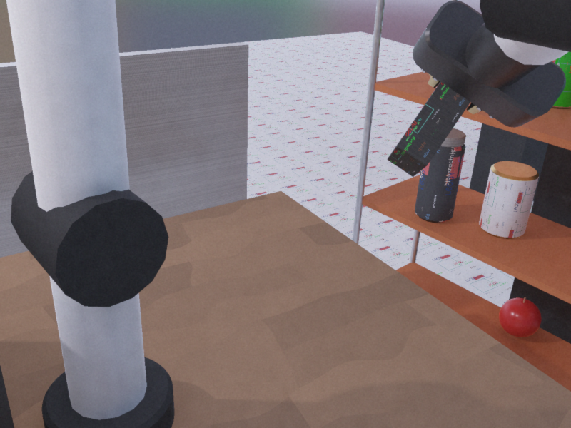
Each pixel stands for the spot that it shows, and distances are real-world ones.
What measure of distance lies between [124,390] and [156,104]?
54.2 cm

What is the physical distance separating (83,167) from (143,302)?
1.062ft

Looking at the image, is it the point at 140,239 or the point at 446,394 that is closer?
the point at 140,239

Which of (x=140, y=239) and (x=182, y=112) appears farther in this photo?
(x=182, y=112)

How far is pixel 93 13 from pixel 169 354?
35.9cm

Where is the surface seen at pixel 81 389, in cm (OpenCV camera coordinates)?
(-15.8, 13.6, 46.7)

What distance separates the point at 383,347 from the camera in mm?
625

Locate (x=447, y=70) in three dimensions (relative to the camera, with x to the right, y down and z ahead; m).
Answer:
(0.145, -0.129, 0.543)

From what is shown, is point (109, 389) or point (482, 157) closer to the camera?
point (109, 389)

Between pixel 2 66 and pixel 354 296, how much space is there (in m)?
0.535

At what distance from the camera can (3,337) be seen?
616 mm

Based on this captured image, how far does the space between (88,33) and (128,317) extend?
0.687 feet

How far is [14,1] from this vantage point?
13.44 inches

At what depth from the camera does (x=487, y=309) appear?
3.861 feet

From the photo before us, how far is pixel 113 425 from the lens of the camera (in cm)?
47.4

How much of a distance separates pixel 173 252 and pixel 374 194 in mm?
472

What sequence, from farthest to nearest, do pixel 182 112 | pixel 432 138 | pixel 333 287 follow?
pixel 182 112, pixel 333 287, pixel 432 138

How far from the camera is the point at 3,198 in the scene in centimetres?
84.9

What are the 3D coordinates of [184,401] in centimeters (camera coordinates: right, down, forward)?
(-9.1, 16.9, 54.7)

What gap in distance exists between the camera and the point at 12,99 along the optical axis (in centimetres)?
80.3

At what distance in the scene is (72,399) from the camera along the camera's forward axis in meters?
0.482

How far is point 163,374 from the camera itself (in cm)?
52.7

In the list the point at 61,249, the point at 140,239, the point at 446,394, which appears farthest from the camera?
the point at 446,394
